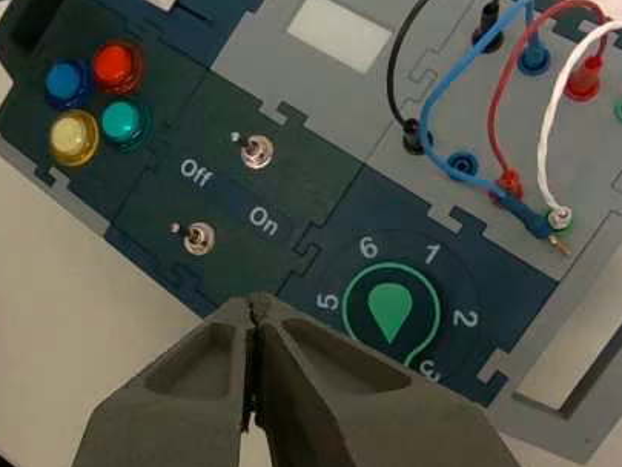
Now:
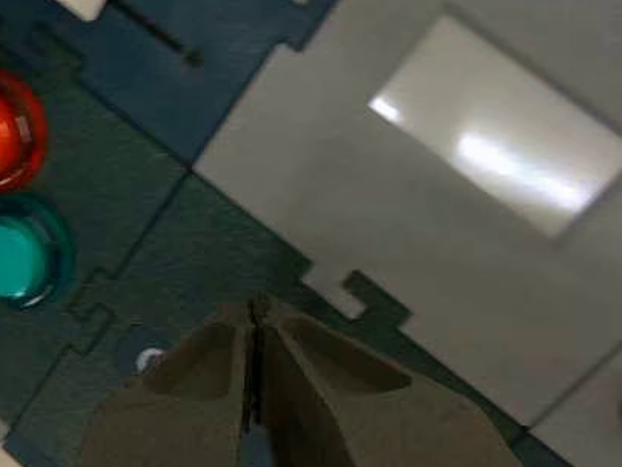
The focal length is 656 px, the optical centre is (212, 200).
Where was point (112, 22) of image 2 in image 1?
[176, 12]
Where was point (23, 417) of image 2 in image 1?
[119, 213]
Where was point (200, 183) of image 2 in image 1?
[212, 75]
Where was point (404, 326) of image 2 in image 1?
[306, 123]
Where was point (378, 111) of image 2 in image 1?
[289, 32]
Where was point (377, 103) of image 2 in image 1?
[288, 29]
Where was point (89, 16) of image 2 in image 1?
[167, 8]
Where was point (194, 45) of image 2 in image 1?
[211, 17]
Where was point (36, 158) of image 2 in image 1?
[138, 75]
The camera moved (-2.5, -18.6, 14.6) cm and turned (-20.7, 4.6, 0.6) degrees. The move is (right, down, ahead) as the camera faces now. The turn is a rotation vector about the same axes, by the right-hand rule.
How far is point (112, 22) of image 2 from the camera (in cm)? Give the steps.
Match in image 1: (176, 12)
Lens distortion: small
Without the rotation = (176, 12) rotated by (20.7, -4.6, -0.6) degrees = (106, -291)
Disparity in y = -291 − 22 = -313 px
Pixels from centre = -291 − 200 = -491 px
Depth = (focal length × move down − pixels from centre × move ahead) / disparity = (656 × (-18.6) − (-491) × 14.6) / (-313) = (-12201.6 − (-7168.6)) / (-313) = -5033 / (-313) = 16.1 cm
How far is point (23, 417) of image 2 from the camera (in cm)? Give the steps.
Match in image 1: (119, 213)
Lens distortion: small
Without the rotation = (119, 213) rotated by (20.7, -4.6, -0.6) degrees = (55, -34)
Disparity in y = -34 − 417 = -451 px
Pixels from centre = -34 − 200 = -234 px
Depth = (focal length × move down − pixels from centre × move ahead) / disparity = (656 × (-18.6) − (-234) × 14.6) / (-451) = (-12201.6 − (-3416.4)) / (-451) = -8785.2 / (-451) = 19.5 cm
